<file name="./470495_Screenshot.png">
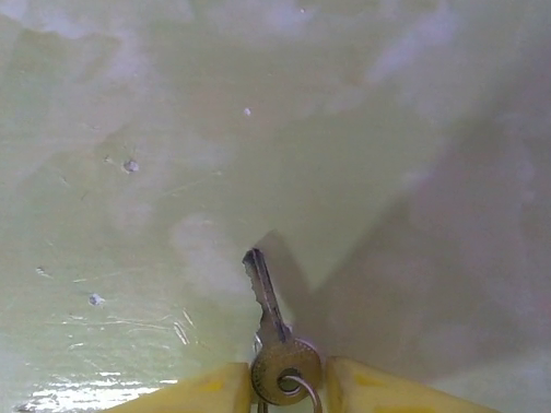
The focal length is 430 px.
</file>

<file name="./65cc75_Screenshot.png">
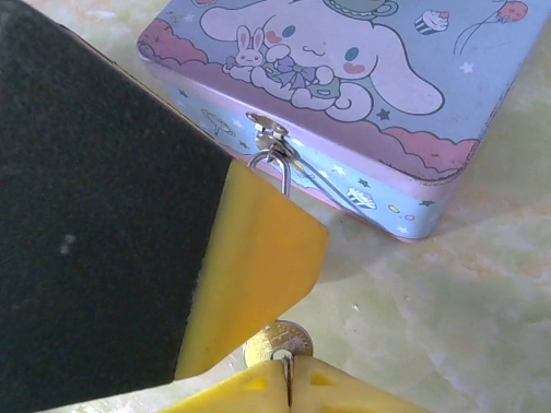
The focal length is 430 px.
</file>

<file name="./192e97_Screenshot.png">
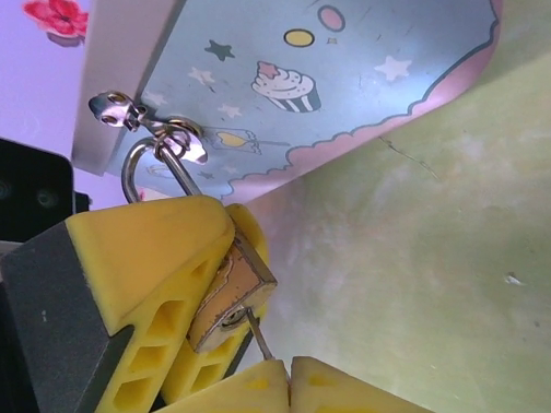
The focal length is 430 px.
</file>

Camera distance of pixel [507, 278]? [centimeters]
10.8
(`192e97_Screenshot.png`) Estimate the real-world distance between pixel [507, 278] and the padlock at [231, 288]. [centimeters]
7.1
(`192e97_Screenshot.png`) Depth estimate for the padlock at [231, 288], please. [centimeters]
10.9
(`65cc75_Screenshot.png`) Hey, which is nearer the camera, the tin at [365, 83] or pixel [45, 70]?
pixel [45, 70]
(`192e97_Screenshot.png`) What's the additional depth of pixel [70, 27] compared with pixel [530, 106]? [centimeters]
60.5
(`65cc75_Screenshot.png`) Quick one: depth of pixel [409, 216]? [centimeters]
20.1
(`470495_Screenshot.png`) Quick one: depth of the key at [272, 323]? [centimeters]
9.4
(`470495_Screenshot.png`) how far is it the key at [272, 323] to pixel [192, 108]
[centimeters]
5.1
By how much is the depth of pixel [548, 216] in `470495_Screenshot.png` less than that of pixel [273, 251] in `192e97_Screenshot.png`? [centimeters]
14.2
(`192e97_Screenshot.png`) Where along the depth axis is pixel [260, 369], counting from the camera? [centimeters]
8.4
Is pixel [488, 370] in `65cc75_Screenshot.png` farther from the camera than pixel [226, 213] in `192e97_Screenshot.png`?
yep
